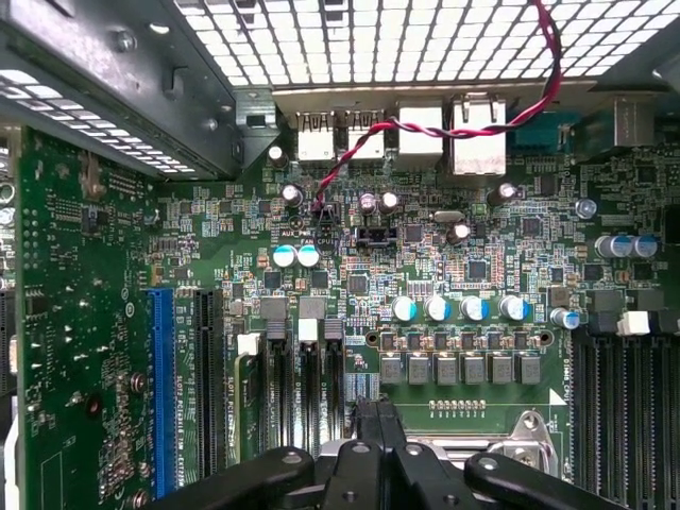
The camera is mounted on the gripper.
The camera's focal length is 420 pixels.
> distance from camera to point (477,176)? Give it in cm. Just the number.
13.8
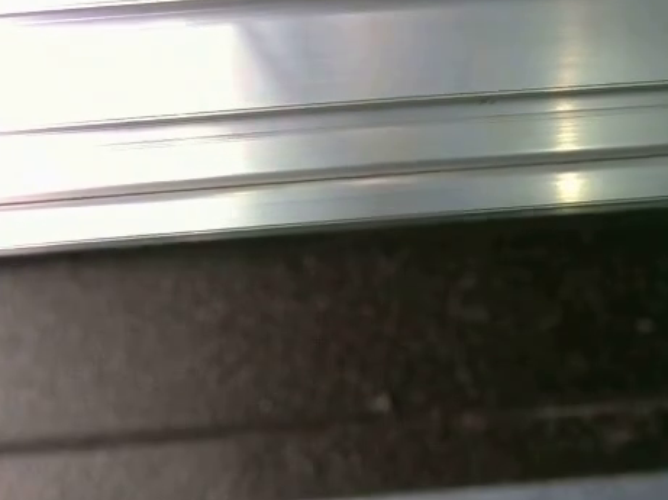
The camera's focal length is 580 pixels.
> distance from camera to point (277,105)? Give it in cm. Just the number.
20.2
